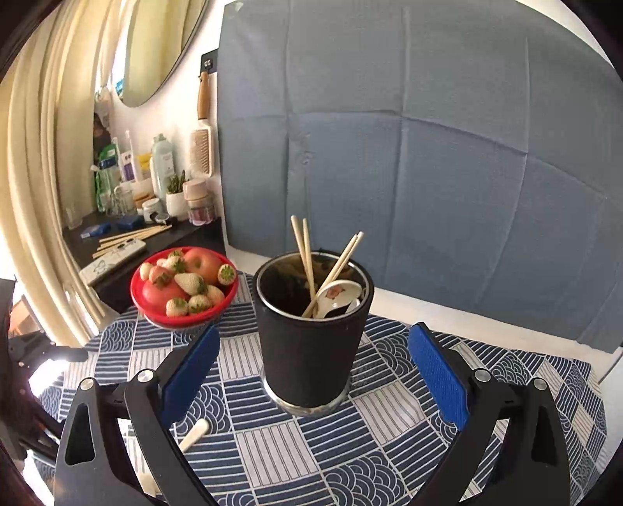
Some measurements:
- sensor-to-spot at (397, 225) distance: 37.4 cm
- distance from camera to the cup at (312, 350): 18.2 cm
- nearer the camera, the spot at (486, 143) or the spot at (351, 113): the spot at (486, 143)
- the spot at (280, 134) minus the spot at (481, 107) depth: 16.4 cm
